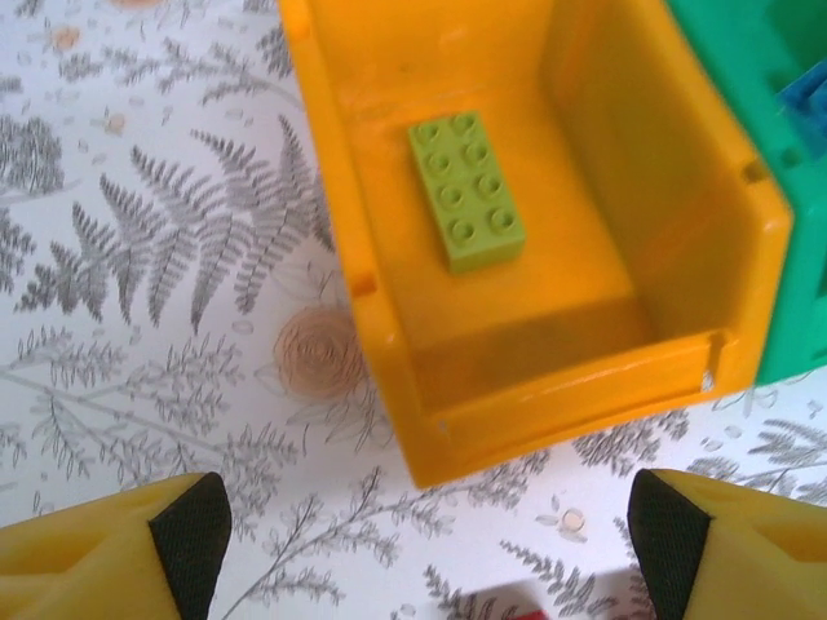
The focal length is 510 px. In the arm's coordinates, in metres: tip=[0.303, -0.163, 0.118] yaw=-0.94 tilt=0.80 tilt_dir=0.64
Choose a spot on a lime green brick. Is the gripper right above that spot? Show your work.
Lime green brick: at (465, 189)
Spot straight below the gripper: (428, 493)
Gap right in the picture ≈ 0.018 m
Gap up in the picture ≈ 0.116 m
Picture right, in the arm's axes = (cos(yaw), sin(yaw)) = (cos(-0.94), sin(-0.94)) = (0.590, -0.808)
Picture up, in the arm's axes = (-sin(yaw), cos(yaw)) = (0.808, 0.590)
Move = gap right × picture right + gap up × picture up = 0.018 × (0.590, -0.808) + 0.116 × (0.808, 0.590) = (0.104, 0.054) m
Goal = tip + move = (0.303, -0.163) + (0.104, 0.054) = (0.407, -0.109) m
Length of the move = √(0.104² + 0.054²) = 0.117 m
Lined up (within 0.02 m)? 0.117 ≥ 0.02, so no
